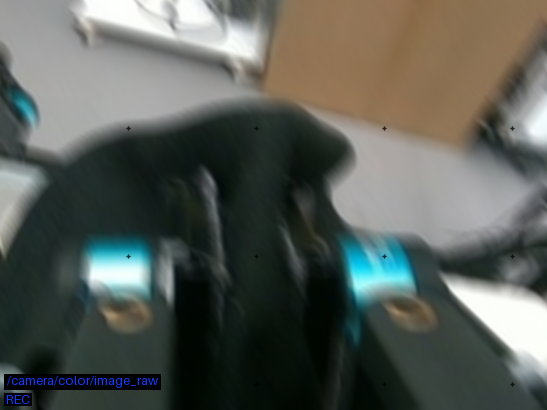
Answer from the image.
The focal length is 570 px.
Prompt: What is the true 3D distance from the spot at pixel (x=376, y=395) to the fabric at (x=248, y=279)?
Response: My estimate is 25 mm.

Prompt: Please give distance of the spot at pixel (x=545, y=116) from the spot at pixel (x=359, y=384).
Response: About 2119 mm, straight-line.

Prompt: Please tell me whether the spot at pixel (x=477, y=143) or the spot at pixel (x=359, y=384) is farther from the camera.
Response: That would be the spot at pixel (x=477, y=143).

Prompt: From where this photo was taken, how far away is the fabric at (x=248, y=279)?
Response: It's roughly 87 mm from the lens.

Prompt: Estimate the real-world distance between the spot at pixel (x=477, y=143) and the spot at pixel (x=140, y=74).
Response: It's about 1239 mm.

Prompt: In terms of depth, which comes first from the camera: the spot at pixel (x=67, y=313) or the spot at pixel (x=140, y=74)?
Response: Going with the spot at pixel (x=67, y=313).

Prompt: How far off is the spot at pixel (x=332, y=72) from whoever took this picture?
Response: I'd say 1981 mm.

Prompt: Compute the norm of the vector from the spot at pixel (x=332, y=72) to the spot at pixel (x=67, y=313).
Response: Looks like 1974 mm.

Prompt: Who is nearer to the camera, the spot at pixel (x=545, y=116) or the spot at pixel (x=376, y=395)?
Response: The spot at pixel (x=376, y=395), I think.

